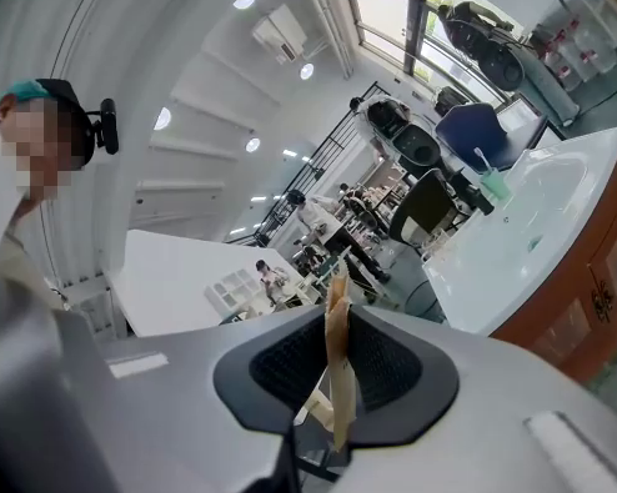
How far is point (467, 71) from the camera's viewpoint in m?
1.848

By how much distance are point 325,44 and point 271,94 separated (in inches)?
85.35

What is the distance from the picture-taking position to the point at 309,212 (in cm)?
231.2

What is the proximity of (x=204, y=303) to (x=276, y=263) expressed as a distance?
7.550 feet

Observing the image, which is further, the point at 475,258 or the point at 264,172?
the point at 264,172

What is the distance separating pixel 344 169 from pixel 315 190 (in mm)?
1157

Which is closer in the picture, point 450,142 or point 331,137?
point 450,142

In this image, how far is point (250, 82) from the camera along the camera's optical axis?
3.961 metres

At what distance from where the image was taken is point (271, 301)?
3.086 m

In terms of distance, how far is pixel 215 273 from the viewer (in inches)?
152.78

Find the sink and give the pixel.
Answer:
(531, 212)

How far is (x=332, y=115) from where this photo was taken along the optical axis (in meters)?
5.203

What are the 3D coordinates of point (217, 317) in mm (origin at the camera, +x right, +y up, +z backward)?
(-1556, -1232, -3175)

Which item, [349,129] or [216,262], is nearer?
[216,262]

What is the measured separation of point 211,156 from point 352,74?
522.0cm

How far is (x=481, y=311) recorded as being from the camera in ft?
0.911

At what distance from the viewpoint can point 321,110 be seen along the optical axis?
16.780ft

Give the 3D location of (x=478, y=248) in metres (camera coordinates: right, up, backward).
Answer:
(0.467, -0.026, -0.400)
